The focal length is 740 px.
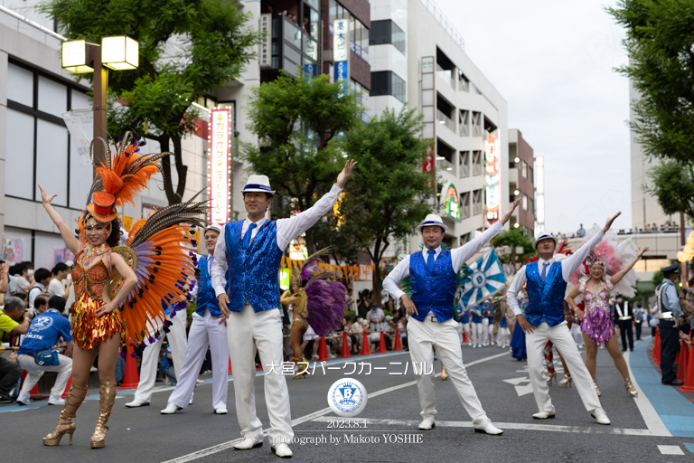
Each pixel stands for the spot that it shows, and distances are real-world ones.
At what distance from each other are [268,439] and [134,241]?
2.14 metres

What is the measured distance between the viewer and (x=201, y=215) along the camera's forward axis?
23.3 feet

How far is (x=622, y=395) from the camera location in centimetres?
1025

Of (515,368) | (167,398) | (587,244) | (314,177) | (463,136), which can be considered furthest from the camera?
(463,136)

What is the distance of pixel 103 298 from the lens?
6371 millimetres

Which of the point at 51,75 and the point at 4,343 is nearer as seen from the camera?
the point at 4,343

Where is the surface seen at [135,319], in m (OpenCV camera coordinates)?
(-1.93, 0.80, 6.77)

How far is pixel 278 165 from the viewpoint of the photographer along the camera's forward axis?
2591cm

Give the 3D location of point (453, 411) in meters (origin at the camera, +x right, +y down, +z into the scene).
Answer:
(1.19, 2.02, 8.31)

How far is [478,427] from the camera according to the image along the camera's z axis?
6.80m

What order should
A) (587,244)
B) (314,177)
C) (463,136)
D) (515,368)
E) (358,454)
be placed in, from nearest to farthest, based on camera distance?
1. (358,454)
2. (587,244)
3. (515,368)
4. (314,177)
5. (463,136)

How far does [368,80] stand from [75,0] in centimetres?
2685

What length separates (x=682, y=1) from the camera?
14773 millimetres

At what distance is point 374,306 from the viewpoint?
22766 mm

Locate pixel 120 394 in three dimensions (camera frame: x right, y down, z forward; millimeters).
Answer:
(-3307, 2383, 10820)

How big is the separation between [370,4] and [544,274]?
45577 millimetres

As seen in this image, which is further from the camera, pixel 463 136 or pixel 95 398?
pixel 463 136

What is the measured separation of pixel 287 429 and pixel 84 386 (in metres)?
1.92

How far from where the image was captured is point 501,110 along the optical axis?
253ft

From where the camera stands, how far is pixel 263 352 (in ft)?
19.1

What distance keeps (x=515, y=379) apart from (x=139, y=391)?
6.36m

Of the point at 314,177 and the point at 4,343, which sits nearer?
the point at 4,343

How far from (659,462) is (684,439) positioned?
50.3 inches
